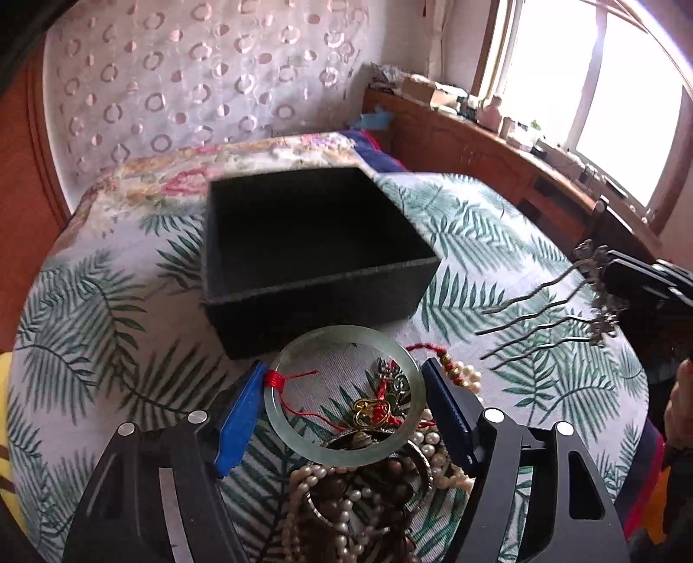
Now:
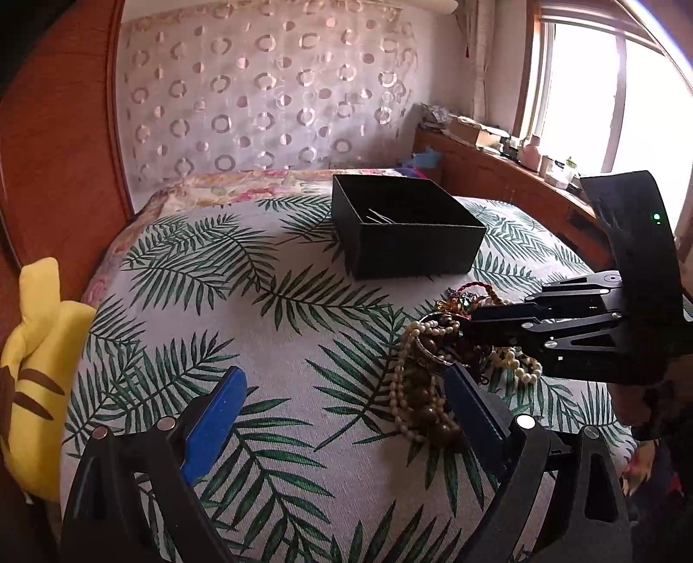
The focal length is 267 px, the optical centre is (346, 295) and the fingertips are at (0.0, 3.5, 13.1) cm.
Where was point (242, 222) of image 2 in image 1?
[116, 261]
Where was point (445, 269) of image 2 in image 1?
[374, 321]
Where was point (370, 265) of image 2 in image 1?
[248, 346]
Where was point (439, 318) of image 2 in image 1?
[351, 442]
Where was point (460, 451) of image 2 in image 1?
out of view
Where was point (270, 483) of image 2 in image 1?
out of view
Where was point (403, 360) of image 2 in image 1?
[295, 514]
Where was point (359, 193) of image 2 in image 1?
[250, 213]
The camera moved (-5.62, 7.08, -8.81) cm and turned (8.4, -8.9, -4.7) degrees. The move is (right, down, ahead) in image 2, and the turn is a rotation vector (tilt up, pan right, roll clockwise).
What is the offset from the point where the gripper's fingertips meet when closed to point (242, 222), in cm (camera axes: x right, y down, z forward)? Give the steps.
Match in image 1: (116, 261)
Lens distortion: too large to triangulate
Estimated depth ≈ 30.5 cm
Right of the camera ≈ -12.9 cm
Down from the camera ≈ -9.0 cm
Offset = (right, down, depth) − fingertips = (-12.9, -9.0, 30.5) − (0.0, 3.5, 13.1) = (-12.9, -12.5, 17.4) cm
Between the fingers? no
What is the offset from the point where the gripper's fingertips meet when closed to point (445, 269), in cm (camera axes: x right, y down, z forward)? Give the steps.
Match in image 1: (374, 321)
Lens distortion: small
Corrected for the turn = (374, 321) rotated by (-8.4, 8.9, 4.7) degrees = (414, 367)
Shift in y = 367 − 269 = 98 px
Pixels from centre = 367 − 295 = 72 px
Depth = (focal length × move down − pixels from centre × move ahead) / shift = (267 × 7.08 − 72 × (-8.81)) / 98 = (1890.36 − (-634.32)) / 98 = 2524.68 / 98 = 25.8 cm
Right of the camera ≈ 10.0 cm
Down from the camera ≈ -2.6 cm
Offset = (right, down, depth) − fingertips = (10.0, -2.6, 25.8) − (0.0, 3.5, 13.1) = (10.0, -6.1, 12.7) cm
Between the fingers? no
